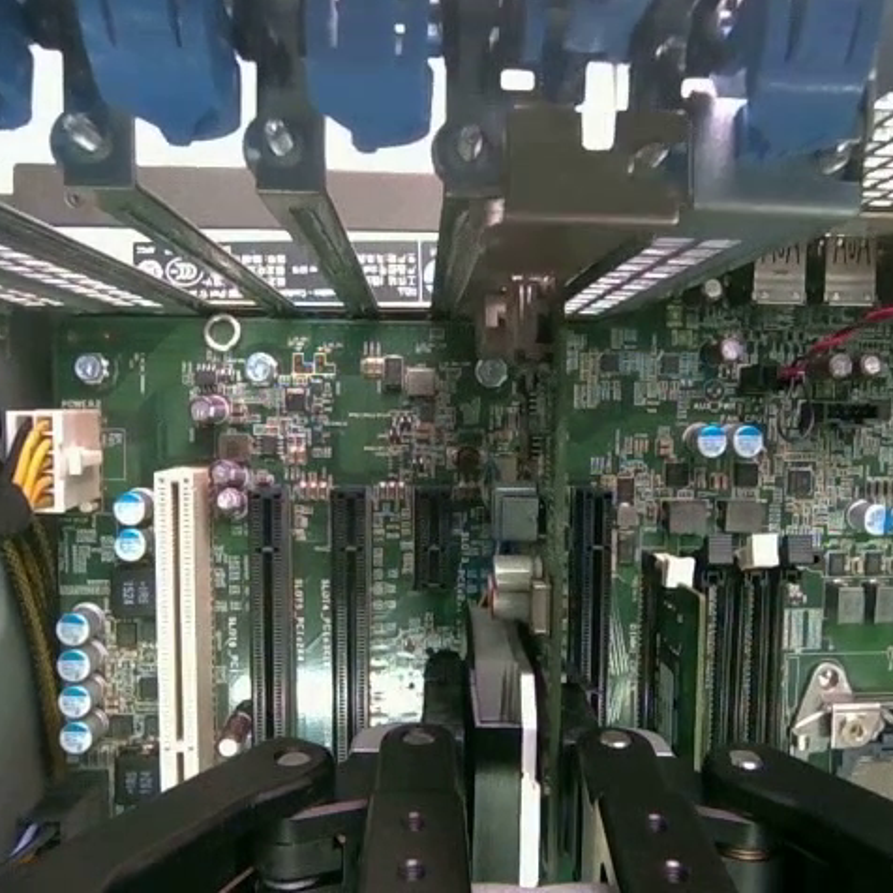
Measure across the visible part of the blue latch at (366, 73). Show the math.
Actual span: about 1.2 cm
Edges: (308, 73), (430, 73)
Apparent span = 430 - 308 = 122 px
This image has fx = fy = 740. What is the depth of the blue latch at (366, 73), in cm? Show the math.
Depth = focal length * actual span / apparent span = 740 * 1.2 / 122 = 7.3 cm
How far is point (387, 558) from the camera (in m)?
0.19
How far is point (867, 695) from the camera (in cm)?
20.1
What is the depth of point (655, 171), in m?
0.08
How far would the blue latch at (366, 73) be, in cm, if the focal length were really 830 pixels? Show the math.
Depth = focal length * actual span / apparent span = 830 * 1.2 / 122 = 8.2 cm
